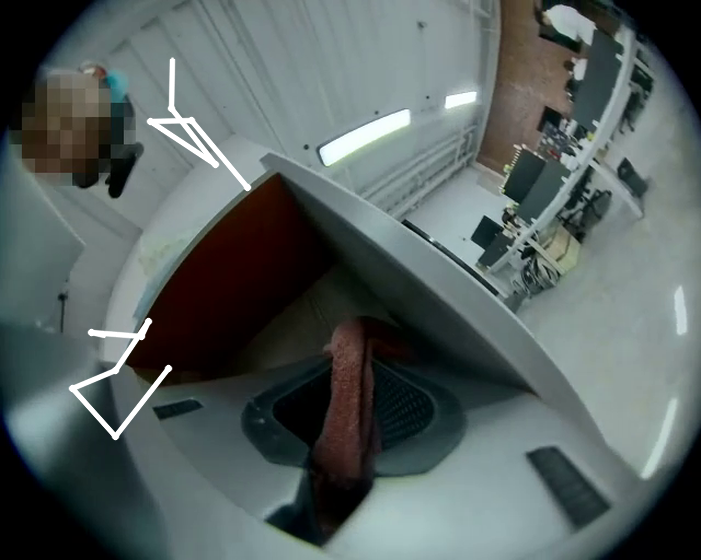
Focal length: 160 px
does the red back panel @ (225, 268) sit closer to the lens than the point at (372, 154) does Yep.
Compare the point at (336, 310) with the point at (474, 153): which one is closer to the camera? The point at (336, 310).
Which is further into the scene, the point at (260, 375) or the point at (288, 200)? The point at (288, 200).
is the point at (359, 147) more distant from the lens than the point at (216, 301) Yep.
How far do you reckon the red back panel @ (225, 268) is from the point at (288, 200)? 7.1 centimetres.
